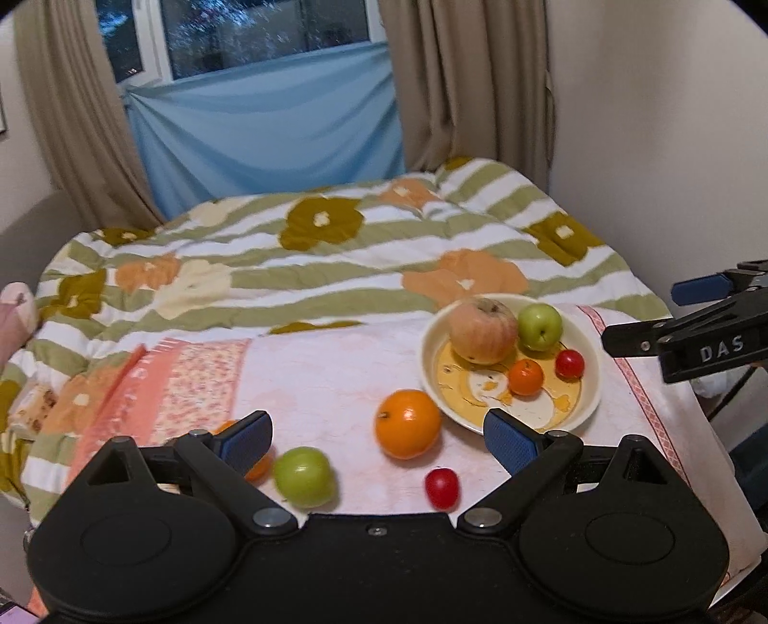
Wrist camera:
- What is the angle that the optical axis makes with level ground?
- 40°.
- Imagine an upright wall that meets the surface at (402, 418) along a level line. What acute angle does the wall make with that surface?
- 67°.
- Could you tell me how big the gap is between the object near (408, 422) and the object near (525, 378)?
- 8.8cm.
